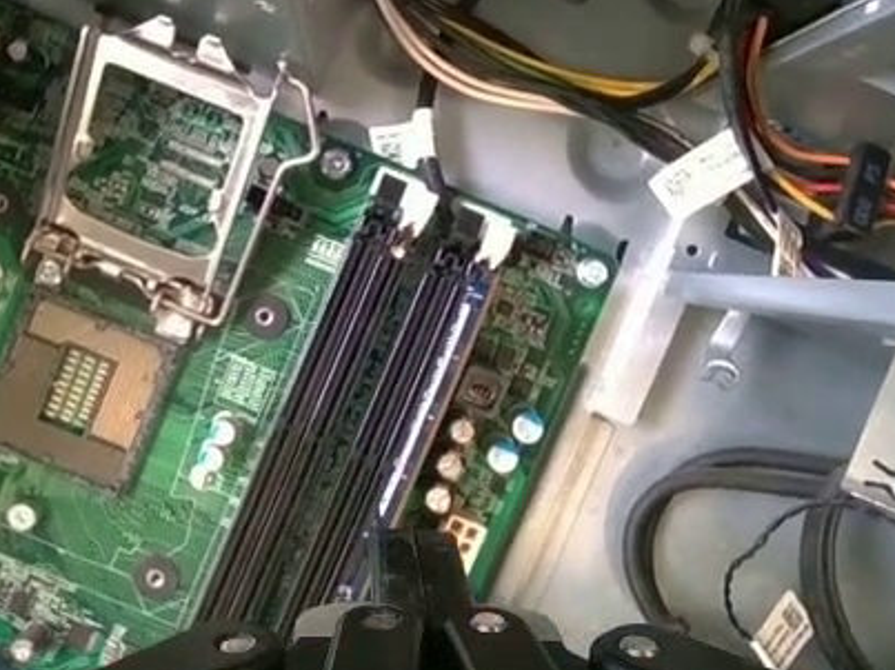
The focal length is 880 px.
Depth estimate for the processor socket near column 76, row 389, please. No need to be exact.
9 inches.
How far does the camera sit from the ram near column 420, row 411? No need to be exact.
8 inches.
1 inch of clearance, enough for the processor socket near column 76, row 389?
No.
